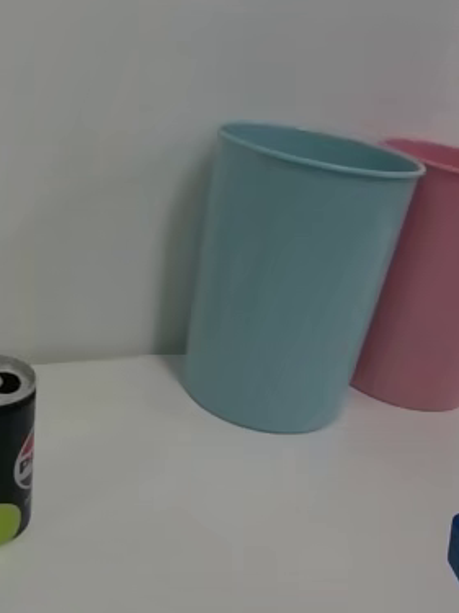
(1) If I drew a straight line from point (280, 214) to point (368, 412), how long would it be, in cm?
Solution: 22.9 centimetres.
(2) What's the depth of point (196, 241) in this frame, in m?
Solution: 0.594 metres.
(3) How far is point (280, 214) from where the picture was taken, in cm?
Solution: 47.2 centimetres.
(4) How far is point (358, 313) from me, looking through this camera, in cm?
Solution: 51.2 centimetres.
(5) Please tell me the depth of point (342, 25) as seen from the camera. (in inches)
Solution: 22.3 inches.
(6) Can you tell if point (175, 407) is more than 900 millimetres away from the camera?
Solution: No.
